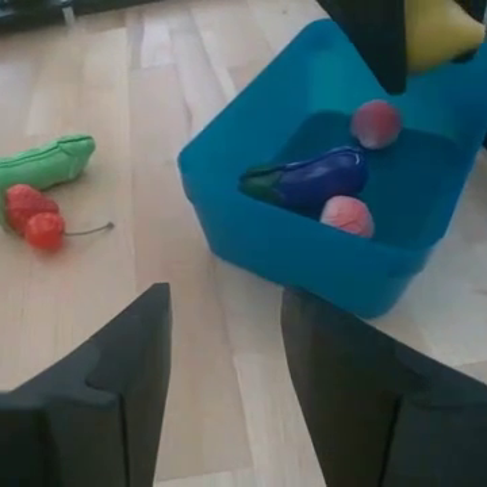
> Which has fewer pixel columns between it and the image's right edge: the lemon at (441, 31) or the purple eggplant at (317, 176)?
the lemon
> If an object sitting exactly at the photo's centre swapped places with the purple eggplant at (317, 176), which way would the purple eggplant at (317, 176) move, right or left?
left
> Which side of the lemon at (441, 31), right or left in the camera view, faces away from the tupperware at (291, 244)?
right
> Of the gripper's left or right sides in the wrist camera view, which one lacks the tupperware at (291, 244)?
left
